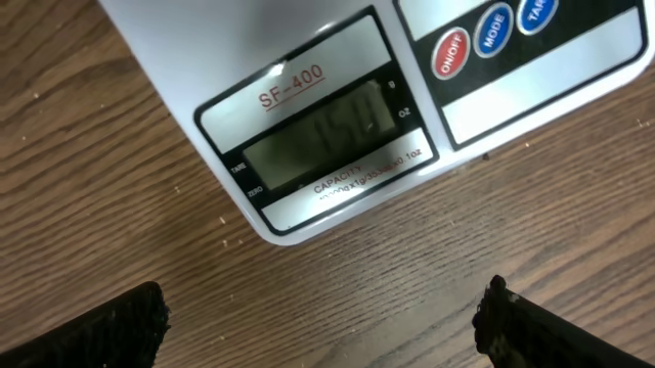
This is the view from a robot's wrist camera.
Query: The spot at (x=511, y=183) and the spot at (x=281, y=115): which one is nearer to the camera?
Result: the spot at (x=281, y=115)
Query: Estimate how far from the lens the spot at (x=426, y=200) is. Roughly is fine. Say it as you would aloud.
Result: one hundred thirty-nine millimetres
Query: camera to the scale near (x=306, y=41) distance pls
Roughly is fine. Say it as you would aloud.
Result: one hundred three millimetres
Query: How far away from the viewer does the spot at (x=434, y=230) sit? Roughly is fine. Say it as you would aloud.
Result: one hundred forty-three millimetres
